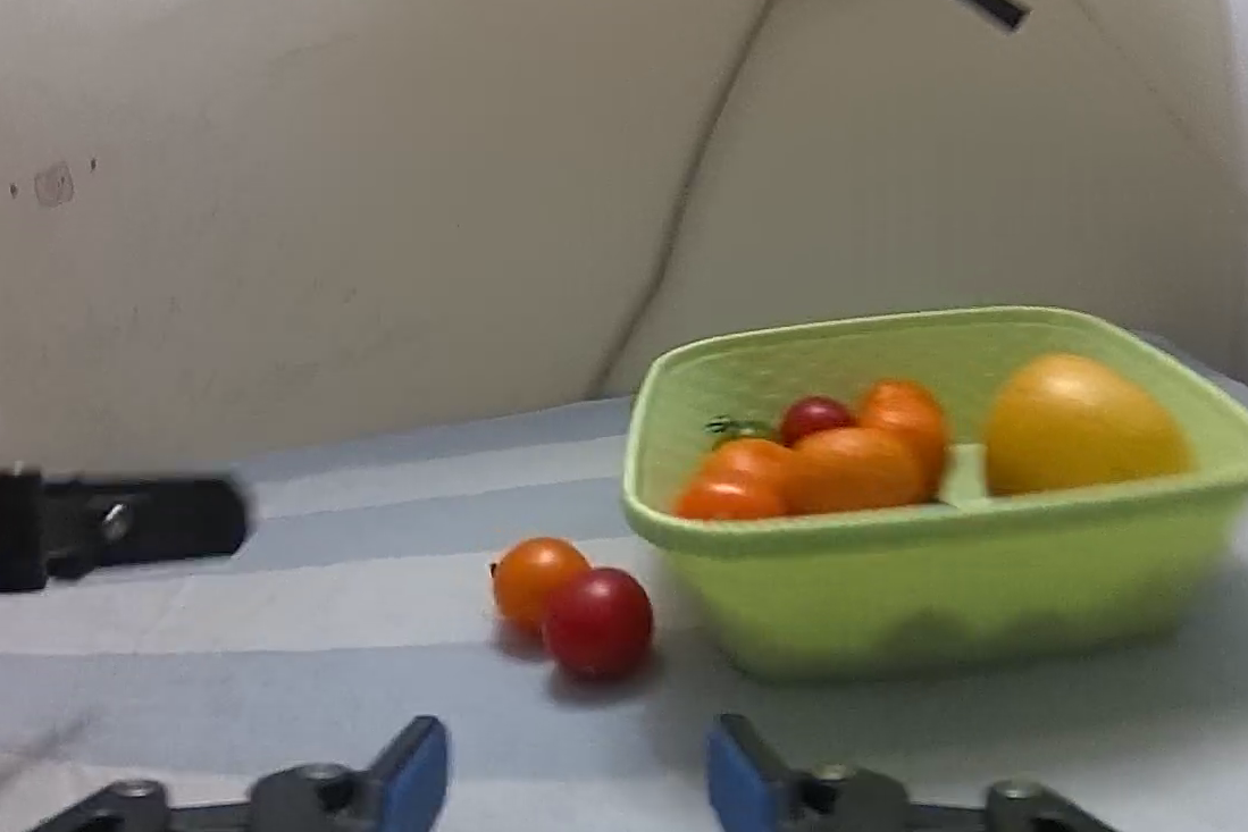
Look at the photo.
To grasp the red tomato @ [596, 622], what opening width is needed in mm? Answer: 27 millimeters or so.
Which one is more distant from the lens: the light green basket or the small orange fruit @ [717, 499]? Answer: My answer is the small orange fruit.
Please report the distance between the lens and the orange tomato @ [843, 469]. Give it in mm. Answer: 193 millimeters or so.
